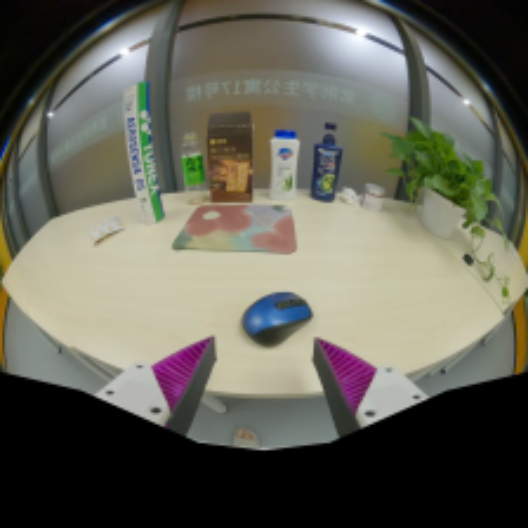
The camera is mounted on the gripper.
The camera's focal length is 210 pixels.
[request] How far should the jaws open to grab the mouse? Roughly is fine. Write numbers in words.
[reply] Five centimetres.
